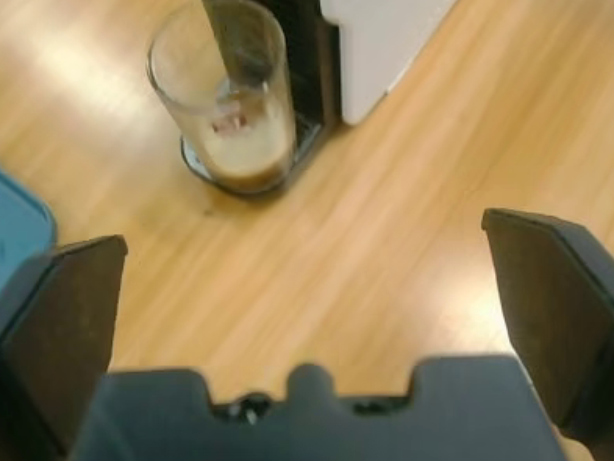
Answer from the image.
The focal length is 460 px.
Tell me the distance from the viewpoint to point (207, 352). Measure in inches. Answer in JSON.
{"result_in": 11.4}
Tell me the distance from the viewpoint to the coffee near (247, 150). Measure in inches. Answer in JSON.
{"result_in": 10.6}
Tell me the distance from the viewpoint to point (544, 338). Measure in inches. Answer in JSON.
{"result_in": 3.6}
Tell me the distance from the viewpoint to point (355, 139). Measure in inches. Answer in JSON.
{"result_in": 13.7}
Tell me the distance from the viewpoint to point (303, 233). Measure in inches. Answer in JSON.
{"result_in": 12.6}
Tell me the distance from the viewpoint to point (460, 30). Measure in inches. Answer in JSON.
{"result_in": 15.0}
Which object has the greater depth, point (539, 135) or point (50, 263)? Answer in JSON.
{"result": "point (539, 135)"}
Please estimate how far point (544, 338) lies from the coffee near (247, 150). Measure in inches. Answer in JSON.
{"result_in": 8.2}
